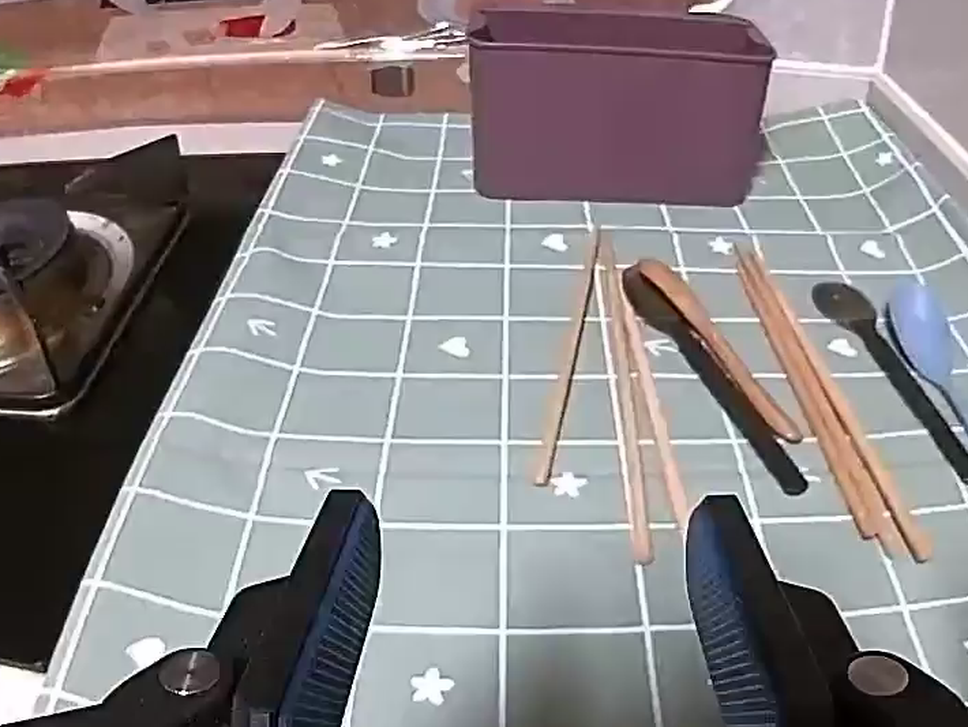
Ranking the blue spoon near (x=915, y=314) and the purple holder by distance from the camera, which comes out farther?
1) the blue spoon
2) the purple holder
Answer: 2
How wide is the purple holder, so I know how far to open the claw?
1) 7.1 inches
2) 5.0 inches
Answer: 1
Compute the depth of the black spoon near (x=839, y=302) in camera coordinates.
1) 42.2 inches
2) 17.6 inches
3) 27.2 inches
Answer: 2
